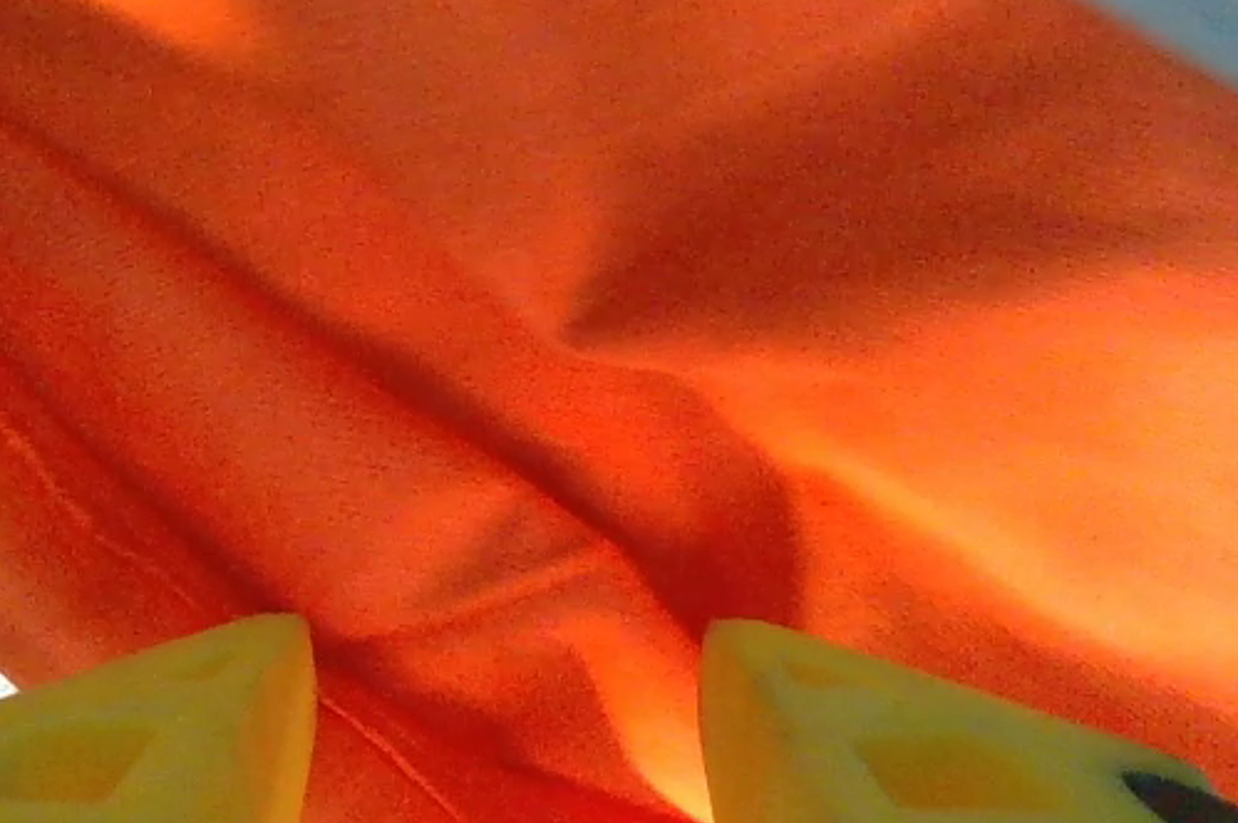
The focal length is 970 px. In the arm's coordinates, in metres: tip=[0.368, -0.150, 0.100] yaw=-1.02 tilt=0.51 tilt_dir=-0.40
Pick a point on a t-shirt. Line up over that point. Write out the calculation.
T-shirt: at (517, 219)
Spot straight below the gripper: (334, 461)
Gap right in the picture ≈ 0.031 m
Gap up in the picture ≈ 0.037 m
Picture right, in the arm's axes = (cos(yaw), sin(yaw)) = (cos(-1.02), sin(-1.02)) = (0.523, -0.852)
Picture up, in the arm's axes = (-sin(yaw), cos(yaw)) = (0.852, 0.523)
Move = gap right * picture right + gap up * picture up = 0.031 * (0.523, -0.852) + 0.037 * (0.852, 0.523) = (0.048, -0.007) m
New position = tip + move = (0.368, -0.150) + (0.048, -0.007) = (0.416, -0.157) m
Distance to move = sqrt(0.048^2 + (-0.007)^2) = 0.049 m
Lined up already (within 0.02 m)? 0.049 >= 0.02, so no
